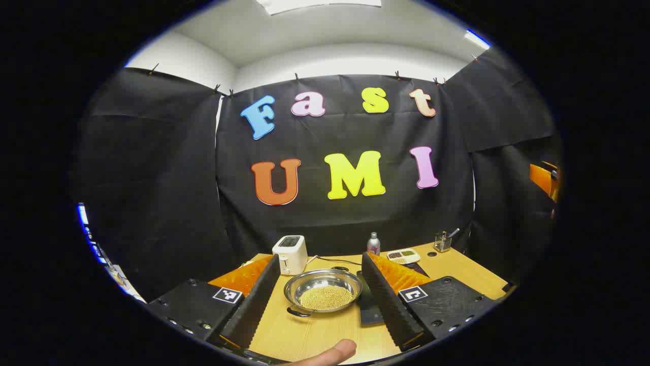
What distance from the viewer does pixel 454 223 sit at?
83.3 centimetres

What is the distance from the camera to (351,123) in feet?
3.167

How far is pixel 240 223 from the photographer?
932 mm

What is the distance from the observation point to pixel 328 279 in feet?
1.698

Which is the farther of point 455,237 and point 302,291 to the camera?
point 455,237

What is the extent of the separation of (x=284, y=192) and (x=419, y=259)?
843 mm

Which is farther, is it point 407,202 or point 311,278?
point 407,202

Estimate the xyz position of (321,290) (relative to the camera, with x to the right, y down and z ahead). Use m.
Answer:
(-0.010, 0.440, 0.491)

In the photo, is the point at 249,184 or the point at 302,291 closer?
the point at 302,291

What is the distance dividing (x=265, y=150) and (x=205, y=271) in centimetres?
94.7

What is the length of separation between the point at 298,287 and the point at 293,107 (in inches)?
45.01

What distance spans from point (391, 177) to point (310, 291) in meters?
0.815

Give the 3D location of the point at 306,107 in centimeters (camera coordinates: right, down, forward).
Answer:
(-11.4, -60.7, 98.5)

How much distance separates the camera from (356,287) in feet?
1.484

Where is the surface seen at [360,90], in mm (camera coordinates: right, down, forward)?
(269, -785, 968)

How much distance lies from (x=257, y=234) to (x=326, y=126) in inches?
35.05

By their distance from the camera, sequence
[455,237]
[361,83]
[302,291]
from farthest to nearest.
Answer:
1. [361,83]
2. [455,237]
3. [302,291]

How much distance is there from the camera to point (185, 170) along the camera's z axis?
2.319ft

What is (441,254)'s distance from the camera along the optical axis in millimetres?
580

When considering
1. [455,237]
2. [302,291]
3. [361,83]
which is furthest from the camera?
[361,83]

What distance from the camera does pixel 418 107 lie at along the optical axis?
0.922 m

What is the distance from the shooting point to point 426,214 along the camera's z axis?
89.1 cm

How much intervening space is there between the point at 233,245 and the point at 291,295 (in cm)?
70.8
